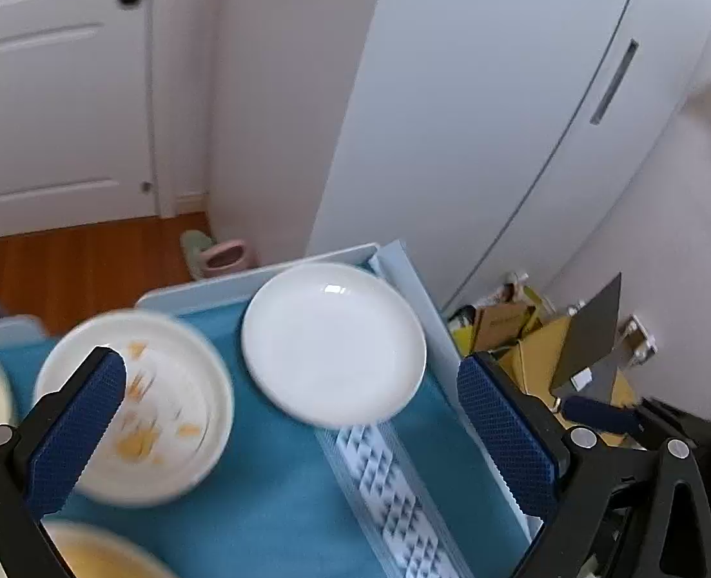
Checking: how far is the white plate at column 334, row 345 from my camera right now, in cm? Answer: 41.7
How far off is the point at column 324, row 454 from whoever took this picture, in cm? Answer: 35.4
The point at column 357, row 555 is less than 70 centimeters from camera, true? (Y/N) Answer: Y
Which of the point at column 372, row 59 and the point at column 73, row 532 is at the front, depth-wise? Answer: point at column 73, row 532
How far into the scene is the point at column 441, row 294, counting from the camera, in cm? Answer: 95.6
